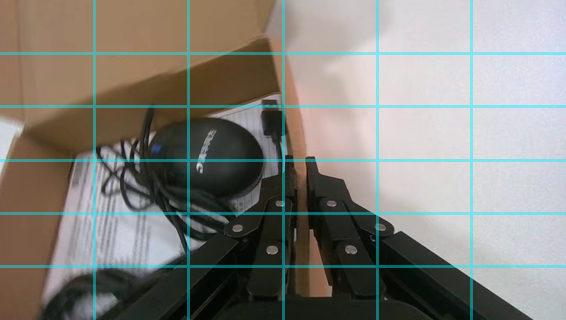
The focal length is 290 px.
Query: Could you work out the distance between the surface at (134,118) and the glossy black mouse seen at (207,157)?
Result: 3.9 inches
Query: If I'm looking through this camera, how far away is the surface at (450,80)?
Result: 8.1 inches
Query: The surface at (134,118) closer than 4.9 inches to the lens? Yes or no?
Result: no
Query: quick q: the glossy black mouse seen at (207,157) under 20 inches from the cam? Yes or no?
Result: yes
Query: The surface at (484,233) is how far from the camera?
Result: 6.7 inches
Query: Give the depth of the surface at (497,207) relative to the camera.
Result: 6.8 inches
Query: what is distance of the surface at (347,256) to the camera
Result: 3.4 inches
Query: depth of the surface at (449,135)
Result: 7.7 inches
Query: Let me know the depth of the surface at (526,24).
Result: 7.8 inches
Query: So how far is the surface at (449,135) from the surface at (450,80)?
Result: 1.7 inches
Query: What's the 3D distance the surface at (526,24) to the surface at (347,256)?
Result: 8.7 inches
